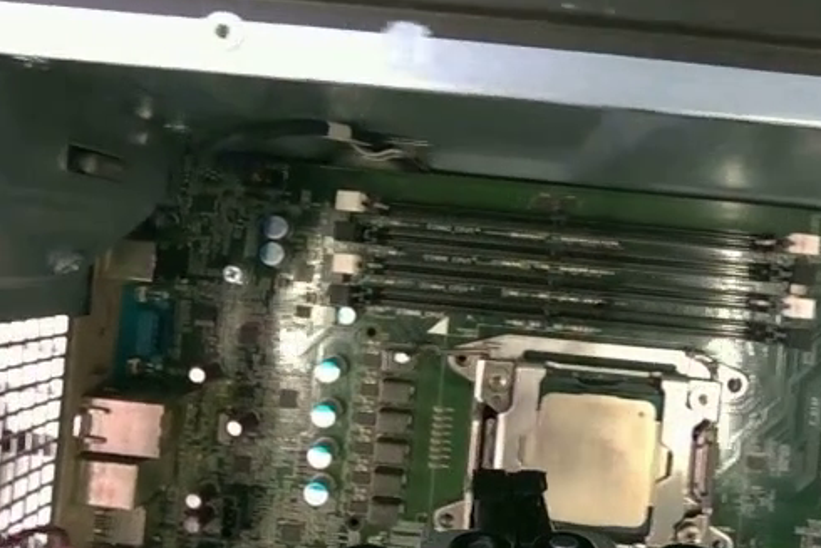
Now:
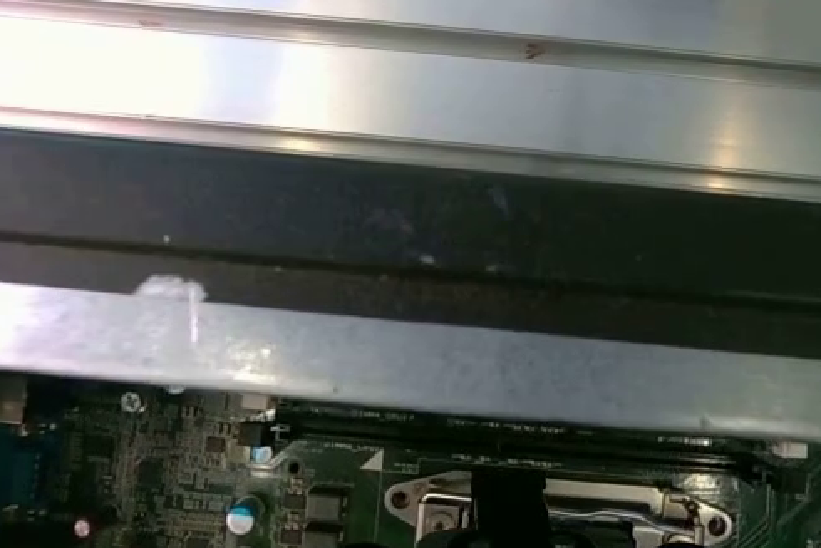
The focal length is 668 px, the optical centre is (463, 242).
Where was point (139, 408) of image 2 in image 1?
[239, 279]
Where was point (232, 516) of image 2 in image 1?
[319, 369]
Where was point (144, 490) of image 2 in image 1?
[244, 349]
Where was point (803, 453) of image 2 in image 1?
[811, 316]
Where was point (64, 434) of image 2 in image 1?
[176, 302]
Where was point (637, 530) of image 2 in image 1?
[666, 383]
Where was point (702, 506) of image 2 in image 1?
[722, 367]
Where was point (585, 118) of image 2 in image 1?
hidden
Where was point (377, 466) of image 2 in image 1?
[442, 331]
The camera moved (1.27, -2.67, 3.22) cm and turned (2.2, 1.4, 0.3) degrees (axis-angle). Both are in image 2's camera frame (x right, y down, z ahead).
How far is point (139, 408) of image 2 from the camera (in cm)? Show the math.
Same point in image 1: (239, 279)
Lens distortion: small
Corrected for the turn = (239, 279) rotated by (-2.2, -1.4, -0.3) degrees = (220, 306)
Parallax in y = 306 - 408 = -102 px
Pixels from centre = 306 - 242 = 64 px
Depth = (focal length * move down - pixels from centre * move ahead) / parallax = (668 * (-2.67) - 64 * 3.22) / (-102) = (-1783.56 - 206.08) / (-102) = -1989.64 / (-102) = 19.5 cm
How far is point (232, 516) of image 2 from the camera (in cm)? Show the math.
Same point in image 1: (319, 369)
Lens distortion: small
Corrected for the turn = (319, 369) rotated by (-2.2, -1.4, -0.3) degrees = (301, 397)
Parallax in y = 397 - 516 = -119 px
Pixels from centre = 397 - 242 = 155 px
Depth = (focal length * move down - pixels from centre * move ahead) / parallax = (668 * (-2.67) - 155 * 3.22) / (-119) = (-1783.56 - 499.1) / (-119) = -2282.66 / (-119) = 19.2 cm
